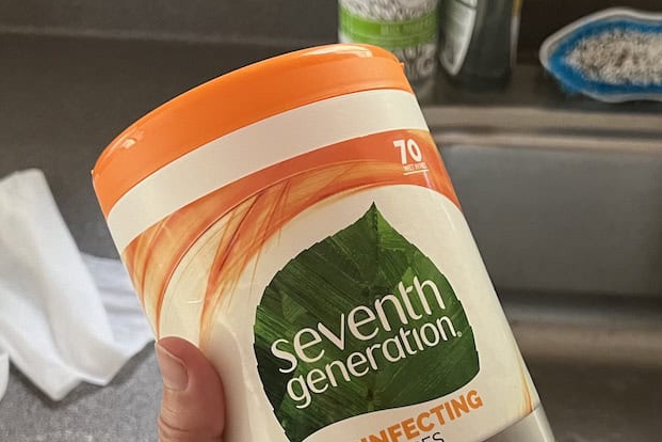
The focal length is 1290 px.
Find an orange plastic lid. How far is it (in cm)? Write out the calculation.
Pixel: (238, 108)
Endpoints: (92, 170), (384, 49)
Span in the image = √((384 - 92)² + (170 - 49)²) = 316 px
Actual span ≈ 9.1 cm
Distance from the camera = focal length · actual span / span in the image = 1290 · 9.1 / 316 = 37.1 cm
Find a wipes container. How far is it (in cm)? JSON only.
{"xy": [374, 425], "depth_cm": 37.4}
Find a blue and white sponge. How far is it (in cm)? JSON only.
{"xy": [642, 57], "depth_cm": 69.3}
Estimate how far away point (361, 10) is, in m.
0.646
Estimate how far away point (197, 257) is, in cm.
37.4
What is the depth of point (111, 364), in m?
0.591
